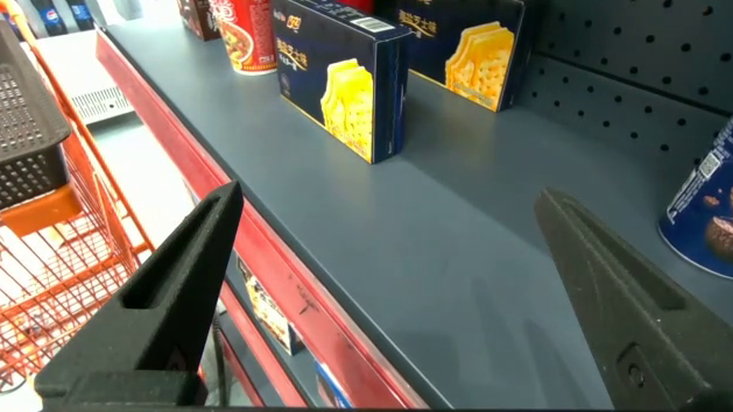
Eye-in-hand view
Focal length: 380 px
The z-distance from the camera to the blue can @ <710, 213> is 251 mm.
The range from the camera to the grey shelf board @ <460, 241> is 288 mm.
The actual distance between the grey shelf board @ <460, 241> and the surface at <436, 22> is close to 270 mm.
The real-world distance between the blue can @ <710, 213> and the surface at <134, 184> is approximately 1739 mm.
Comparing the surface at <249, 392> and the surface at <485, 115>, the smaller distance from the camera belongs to the surface at <485, 115>.
